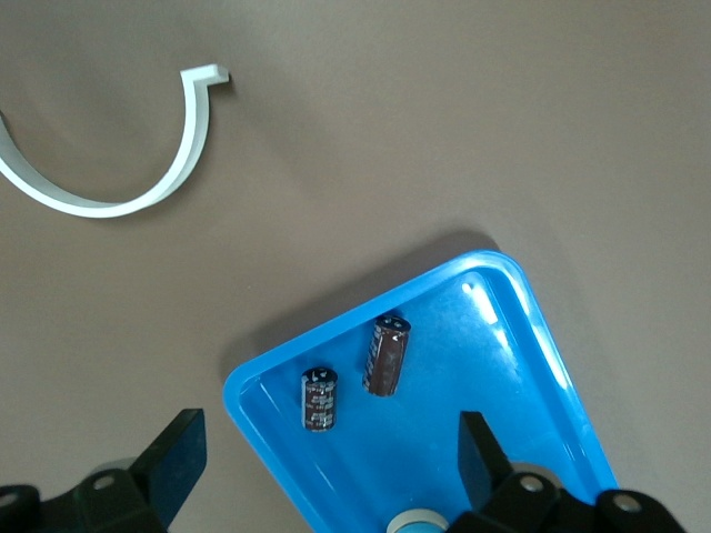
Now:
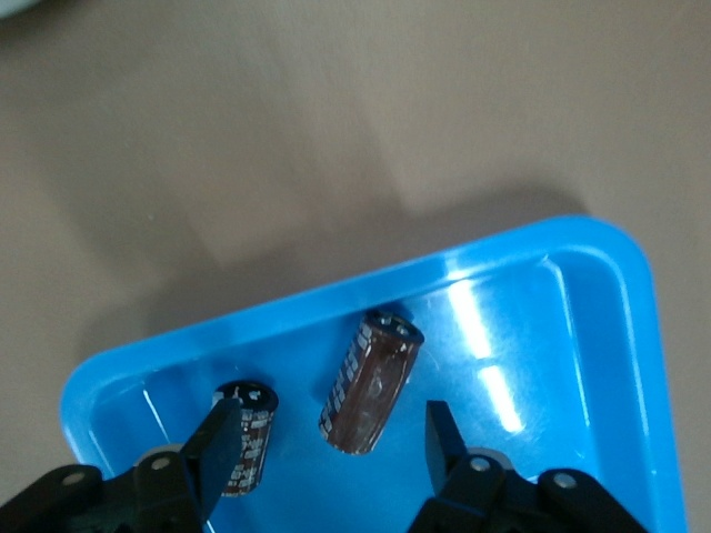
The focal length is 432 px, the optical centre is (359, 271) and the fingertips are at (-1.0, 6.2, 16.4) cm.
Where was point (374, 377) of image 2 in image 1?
[387, 352]
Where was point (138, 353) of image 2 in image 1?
[257, 363]
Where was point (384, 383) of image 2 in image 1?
[393, 355]
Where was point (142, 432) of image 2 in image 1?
[264, 406]
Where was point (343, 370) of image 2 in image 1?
[370, 352]
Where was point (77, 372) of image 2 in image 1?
[228, 379]
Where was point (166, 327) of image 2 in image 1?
[268, 347]
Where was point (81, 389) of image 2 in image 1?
[232, 387]
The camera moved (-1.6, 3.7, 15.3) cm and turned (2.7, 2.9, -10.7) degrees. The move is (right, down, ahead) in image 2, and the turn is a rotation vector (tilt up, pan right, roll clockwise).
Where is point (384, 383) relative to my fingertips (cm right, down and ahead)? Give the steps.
Match in image 1: (393, 355)
Lens distortion: small
Corrected for the turn = (393, 355) rotated by (-2.7, -2.9, 10.7) degrees = (353, 379)
Parallax in x = 353 - 384 = -31 px
Pixels from centre = 353 - 359 = -6 px
Depth = (focal length · move right - pixels from centre · move ahead) / parallax = (432 · (-1.6) - (-6) · 15.3) / (-31) = (-691.2 - (-91.8)) / (-31) = -599.4 / (-31) = 19.3 cm
Right of the camera = (x - centre x) · depth / focal length = (384 - 359) · 19.3 / 432 = 1.1 cm
Down from the camera = (y - centre y) · depth / focal length = (383 - 271) · 19.3 / 432 = 5.0 cm
Offset = (right, down, depth) - fingertips = (1.1, 5.0, 19.3) - (-1.0, 6.2, 16.4) = (2.1, -1.2, 2.9) cm
Between the fingers? no
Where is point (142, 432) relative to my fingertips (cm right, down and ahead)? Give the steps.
Match in image 1: (264, 406)
Lens distortion: small
Corrected for the turn = (264, 406) rotated by (-2.7, -2.9, 10.7) degrees = (213, 408)
Parallax in x = 213 - 142 = 71 px
Pixels from centre = 213 - 359 = -146 px
Depth = (focal length · move right - pixels from centre · move ahead) / parallax = (432 · (-1.6) - (-146) · 15.3) / 71 = (-691.2 - (-2233.8)) / 71 = 1542.6 / 71 = 21.7 cm
Right of the camera ≈ -11.0 cm
Down from the camera ≈ 8.2 cm
Offset = (right, down, depth) - fingertips = (-11.0, 8.2, 21.7) - (-1.0, 6.2, 16.4) = (-10.0, 2.0, 5.3) cm
Between the fingers? no
